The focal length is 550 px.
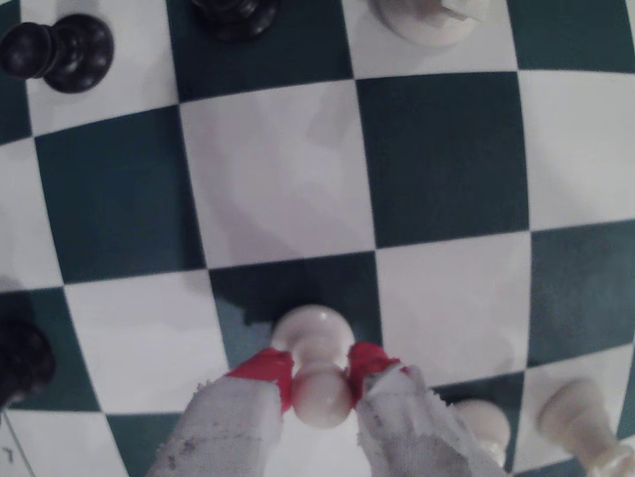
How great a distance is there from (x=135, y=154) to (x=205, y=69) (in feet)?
0.079

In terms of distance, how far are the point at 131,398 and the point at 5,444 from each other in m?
0.056

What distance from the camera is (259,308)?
0.399 ft

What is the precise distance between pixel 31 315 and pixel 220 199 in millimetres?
60

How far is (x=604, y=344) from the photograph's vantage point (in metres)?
0.127

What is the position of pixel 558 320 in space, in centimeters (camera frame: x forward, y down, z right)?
(12.4, 2.1, 6.1)

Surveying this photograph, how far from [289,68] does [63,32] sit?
0.049m

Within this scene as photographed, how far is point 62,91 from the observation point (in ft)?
0.339

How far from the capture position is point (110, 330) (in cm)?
12.3

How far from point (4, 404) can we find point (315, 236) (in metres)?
0.082

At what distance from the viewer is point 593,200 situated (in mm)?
116

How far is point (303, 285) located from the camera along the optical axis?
120 millimetres

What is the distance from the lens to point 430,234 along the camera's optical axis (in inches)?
4.64

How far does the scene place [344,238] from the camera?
118 millimetres

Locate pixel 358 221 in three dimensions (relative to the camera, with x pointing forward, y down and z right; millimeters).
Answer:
(117, -4, 9)

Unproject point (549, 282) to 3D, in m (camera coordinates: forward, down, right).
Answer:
(0.121, 0.010, 0.057)

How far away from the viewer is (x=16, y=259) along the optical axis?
11.8 centimetres

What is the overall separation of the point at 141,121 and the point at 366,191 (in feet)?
0.166
